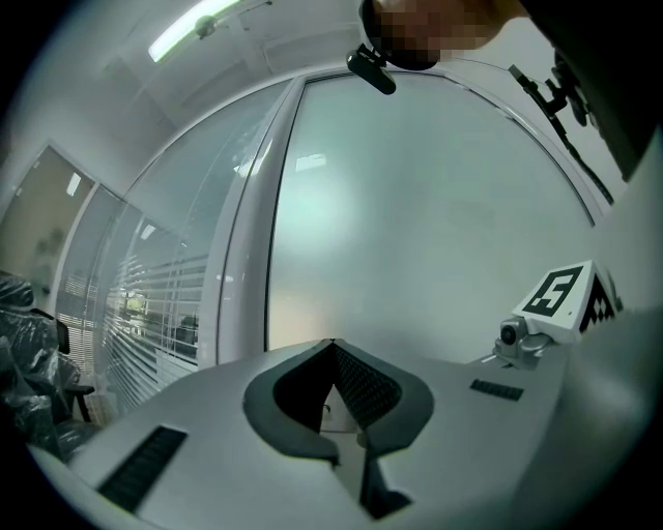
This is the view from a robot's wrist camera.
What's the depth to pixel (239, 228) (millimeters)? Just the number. 191
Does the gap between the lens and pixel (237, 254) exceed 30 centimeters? no
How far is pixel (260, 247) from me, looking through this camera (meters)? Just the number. 0.196
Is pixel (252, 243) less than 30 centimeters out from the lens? yes
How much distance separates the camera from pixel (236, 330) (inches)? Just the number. 5.9
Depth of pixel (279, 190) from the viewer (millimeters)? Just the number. 254
